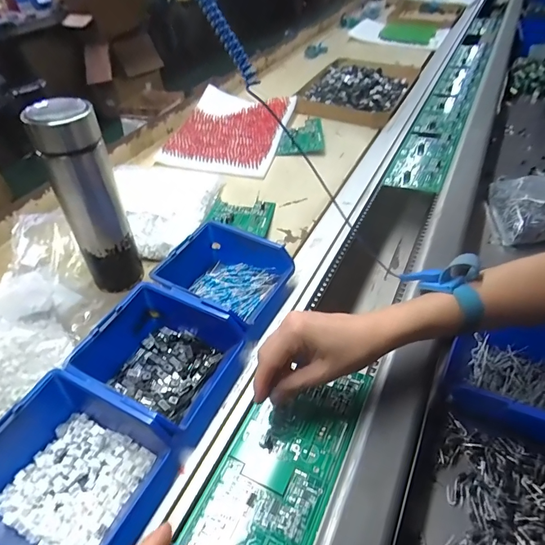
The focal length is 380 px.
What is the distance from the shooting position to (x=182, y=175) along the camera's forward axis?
703mm

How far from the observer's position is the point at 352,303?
619 mm

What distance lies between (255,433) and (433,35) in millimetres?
1261

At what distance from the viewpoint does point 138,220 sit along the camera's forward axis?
539 mm

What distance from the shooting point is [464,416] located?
0.388m

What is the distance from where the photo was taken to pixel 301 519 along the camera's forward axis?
0.299m

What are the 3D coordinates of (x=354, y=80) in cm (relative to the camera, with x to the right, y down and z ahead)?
(19.8, -46.1, 91.9)

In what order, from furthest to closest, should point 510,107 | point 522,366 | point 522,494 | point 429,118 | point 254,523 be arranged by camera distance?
point 510,107 > point 429,118 > point 522,366 > point 522,494 > point 254,523

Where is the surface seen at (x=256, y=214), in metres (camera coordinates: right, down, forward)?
(-0.024, -0.087, 0.580)

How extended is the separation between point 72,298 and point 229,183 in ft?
1.064

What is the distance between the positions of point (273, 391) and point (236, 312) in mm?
148

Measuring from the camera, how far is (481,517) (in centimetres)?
32.7

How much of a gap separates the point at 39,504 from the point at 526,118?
1.056 metres

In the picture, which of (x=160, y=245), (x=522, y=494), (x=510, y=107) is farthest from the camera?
(x=510, y=107)

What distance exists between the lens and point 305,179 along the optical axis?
0.665 m

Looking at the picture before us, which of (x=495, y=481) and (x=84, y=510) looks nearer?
(x=84, y=510)

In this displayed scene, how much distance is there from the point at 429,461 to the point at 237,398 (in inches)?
7.52

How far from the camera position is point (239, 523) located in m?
0.301

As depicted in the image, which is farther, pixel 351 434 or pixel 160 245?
pixel 160 245

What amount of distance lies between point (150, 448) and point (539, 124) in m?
0.965

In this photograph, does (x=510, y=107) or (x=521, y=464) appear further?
(x=510, y=107)

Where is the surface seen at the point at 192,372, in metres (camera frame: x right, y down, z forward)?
(-0.083, 0.104, 0.397)

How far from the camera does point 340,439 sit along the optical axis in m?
0.341
